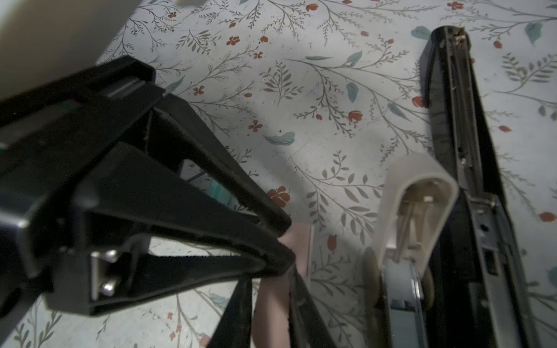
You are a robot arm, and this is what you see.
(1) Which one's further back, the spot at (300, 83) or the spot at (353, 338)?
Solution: The spot at (300, 83)
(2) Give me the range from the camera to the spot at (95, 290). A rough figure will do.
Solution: ~7 cm
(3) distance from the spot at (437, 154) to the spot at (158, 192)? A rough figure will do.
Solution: ~17 cm
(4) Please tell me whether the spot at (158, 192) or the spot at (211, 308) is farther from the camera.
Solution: The spot at (211, 308)
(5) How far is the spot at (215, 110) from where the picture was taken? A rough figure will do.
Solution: ~21 cm
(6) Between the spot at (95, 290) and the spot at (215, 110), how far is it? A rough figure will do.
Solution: ~17 cm
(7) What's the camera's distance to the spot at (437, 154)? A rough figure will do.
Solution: ~15 cm
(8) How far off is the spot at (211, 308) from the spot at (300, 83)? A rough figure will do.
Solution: ~19 cm
